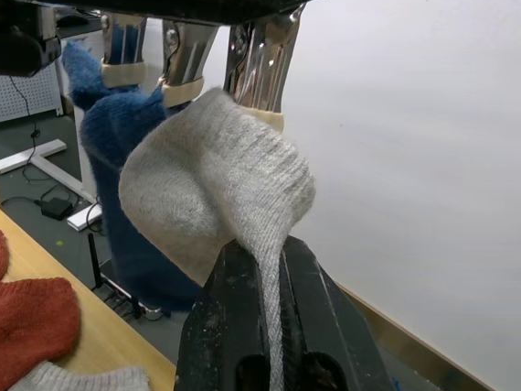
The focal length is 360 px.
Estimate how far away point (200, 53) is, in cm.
11.5
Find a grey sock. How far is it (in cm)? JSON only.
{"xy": [213, 178], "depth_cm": 8.8}
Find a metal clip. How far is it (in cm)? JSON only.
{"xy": [261, 43], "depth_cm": 8.2}
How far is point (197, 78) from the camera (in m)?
0.126
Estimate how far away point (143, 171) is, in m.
0.106
